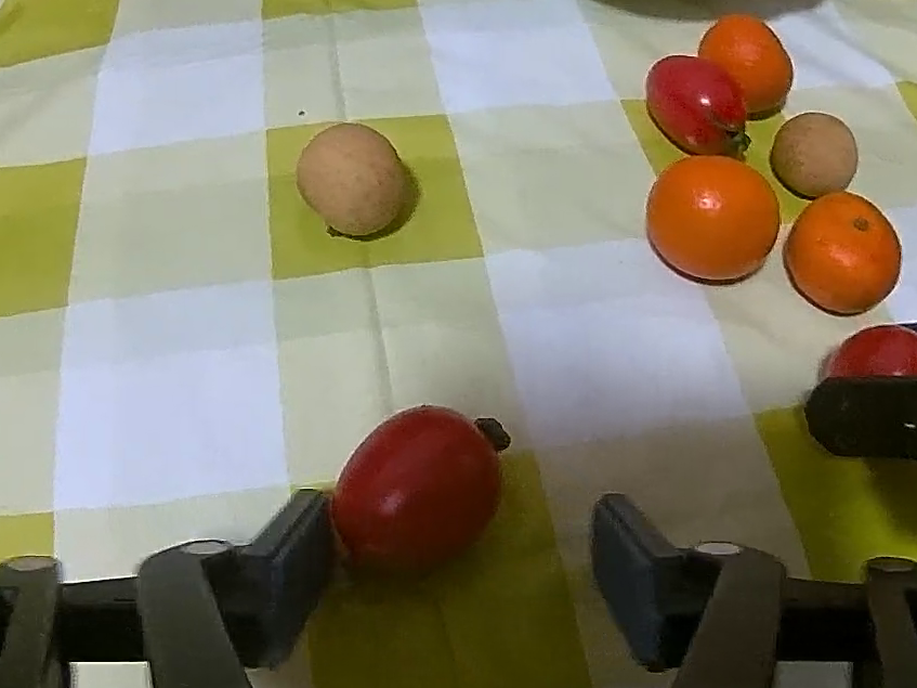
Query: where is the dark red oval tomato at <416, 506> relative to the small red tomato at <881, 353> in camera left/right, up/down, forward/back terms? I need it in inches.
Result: left 4.2 in, down 1.1 in, back 0.8 in
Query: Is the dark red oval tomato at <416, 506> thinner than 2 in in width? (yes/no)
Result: yes
